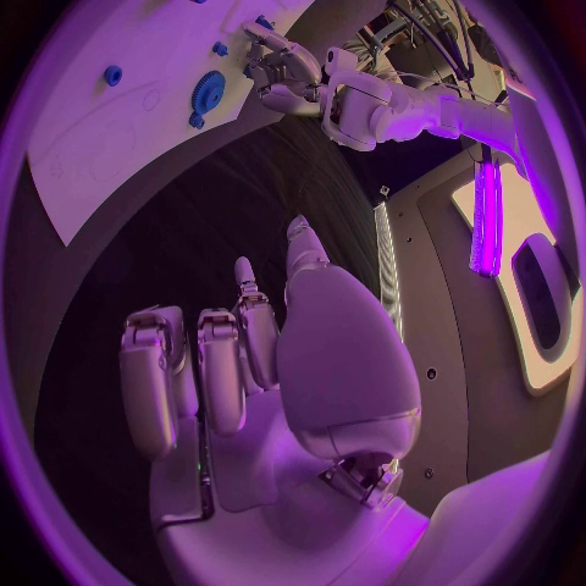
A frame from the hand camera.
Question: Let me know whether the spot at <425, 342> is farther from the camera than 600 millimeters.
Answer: yes

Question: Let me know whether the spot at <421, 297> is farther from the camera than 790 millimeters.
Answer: yes

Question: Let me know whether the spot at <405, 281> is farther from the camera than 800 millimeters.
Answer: yes

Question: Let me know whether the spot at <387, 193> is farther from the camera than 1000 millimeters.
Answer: yes

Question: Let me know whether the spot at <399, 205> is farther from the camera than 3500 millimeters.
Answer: no

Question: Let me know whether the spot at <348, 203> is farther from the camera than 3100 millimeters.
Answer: no

